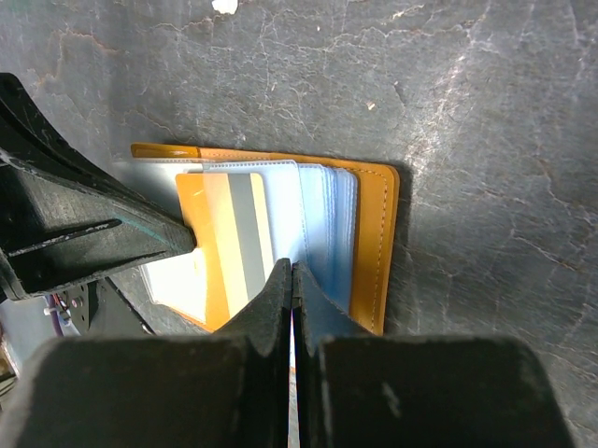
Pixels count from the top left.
Has the surface at (567,337) got more than 4.5 cm of space between it and the camera?
=> Yes.
Find the depth of the surface at (306,244). A rough figure will do.
=> ~14 cm.
I'd like to know how much farther the surface at (490,324) is than the surface at (177,408) from where the camera is. A rough figure will do.
=> ~9 cm.
